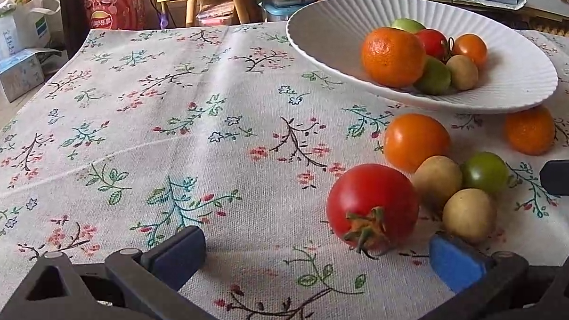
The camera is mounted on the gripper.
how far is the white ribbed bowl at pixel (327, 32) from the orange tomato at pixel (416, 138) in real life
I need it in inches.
I get 5 inches.
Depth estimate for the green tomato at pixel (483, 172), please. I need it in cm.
16 centimetres or so.
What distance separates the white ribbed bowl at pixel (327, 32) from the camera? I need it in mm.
Depth: 271 millimetres.
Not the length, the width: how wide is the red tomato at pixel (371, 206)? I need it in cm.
I'd put it at 4 centimetres.
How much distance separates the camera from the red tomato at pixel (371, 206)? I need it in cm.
Its depth is about 13 centimetres.
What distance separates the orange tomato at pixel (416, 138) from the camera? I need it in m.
That's 0.18 metres.
